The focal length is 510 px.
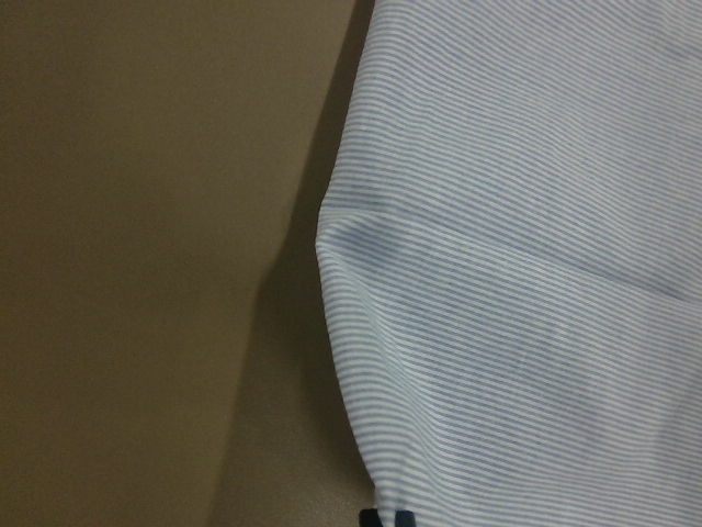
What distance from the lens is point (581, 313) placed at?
216mm

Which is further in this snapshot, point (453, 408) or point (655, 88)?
point (655, 88)

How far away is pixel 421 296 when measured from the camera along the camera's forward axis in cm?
19.8

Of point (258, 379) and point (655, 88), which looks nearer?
point (258, 379)

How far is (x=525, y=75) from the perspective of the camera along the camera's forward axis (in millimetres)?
217

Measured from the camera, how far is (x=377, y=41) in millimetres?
200

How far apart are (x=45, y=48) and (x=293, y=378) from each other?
15.0cm

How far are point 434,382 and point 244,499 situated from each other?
85 millimetres

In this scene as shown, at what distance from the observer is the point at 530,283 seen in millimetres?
210

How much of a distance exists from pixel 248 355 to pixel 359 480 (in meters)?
0.07

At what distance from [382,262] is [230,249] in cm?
5.8

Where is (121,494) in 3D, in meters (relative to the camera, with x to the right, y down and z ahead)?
(-0.084, 0.083, 0.186)

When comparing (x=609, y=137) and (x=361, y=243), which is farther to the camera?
(x=609, y=137)

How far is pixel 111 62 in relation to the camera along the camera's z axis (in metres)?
0.19

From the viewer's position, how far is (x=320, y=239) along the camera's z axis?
7.53 inches

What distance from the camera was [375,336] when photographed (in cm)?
18.2

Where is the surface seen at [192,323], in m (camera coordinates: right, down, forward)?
(-0.059, 0.021, 0.191)

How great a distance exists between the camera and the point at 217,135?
194mm

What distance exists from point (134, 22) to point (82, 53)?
0.86 inches

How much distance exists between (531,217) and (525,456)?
0.10m

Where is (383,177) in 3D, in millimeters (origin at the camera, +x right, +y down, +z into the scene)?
(12, -34, 196)
